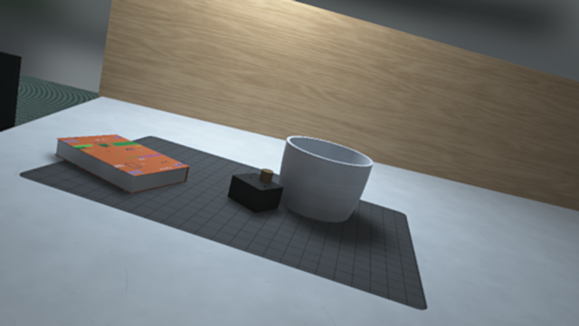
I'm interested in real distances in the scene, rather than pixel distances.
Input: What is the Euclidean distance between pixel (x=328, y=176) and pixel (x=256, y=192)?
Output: 0.12 metres
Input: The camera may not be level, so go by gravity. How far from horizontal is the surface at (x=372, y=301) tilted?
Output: 0°
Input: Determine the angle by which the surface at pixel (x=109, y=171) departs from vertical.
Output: 1°
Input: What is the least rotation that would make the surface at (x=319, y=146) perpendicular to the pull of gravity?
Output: 89°
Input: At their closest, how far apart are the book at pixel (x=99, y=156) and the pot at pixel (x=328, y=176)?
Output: 0.16 metres
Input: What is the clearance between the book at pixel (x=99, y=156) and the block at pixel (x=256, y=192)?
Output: 0.08 metres
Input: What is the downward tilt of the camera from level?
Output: 14°
